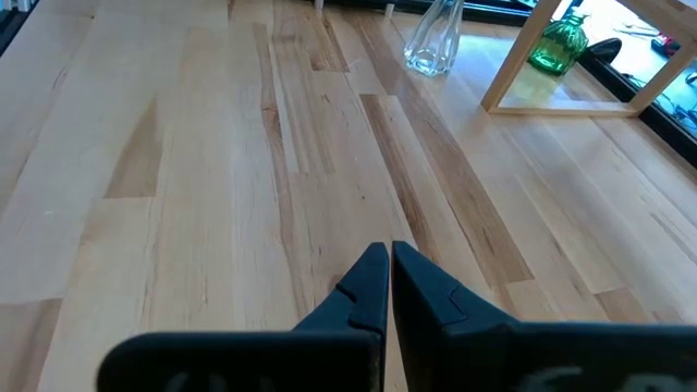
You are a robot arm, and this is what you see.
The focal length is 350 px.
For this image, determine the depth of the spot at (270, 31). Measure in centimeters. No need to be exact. It's about 43 centimeters away.
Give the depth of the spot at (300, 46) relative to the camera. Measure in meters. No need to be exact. Somewhere near 0.42 meters.
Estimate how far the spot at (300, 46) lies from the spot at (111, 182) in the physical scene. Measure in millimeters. Approximately 265 millimeters.
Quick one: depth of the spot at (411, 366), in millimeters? Roughly 79 millimeters from the viewpoint.
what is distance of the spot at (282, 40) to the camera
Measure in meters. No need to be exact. Its depth is about 0.42 meters.
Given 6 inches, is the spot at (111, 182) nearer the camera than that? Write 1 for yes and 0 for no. 0
